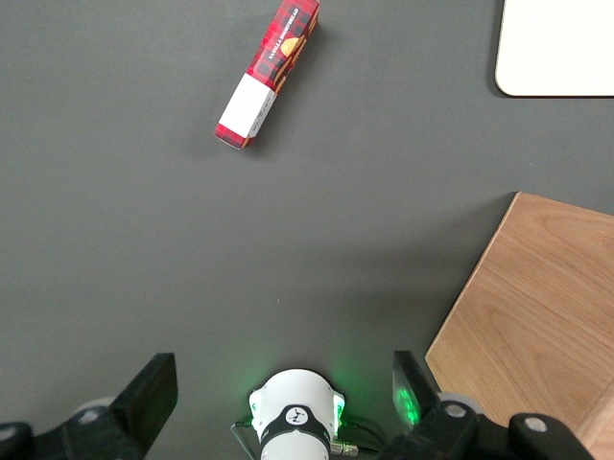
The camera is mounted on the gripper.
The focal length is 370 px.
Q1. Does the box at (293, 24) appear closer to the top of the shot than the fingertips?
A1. Yes.

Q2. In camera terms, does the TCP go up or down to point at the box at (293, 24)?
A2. Up.

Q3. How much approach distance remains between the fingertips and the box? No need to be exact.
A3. 35 cm.

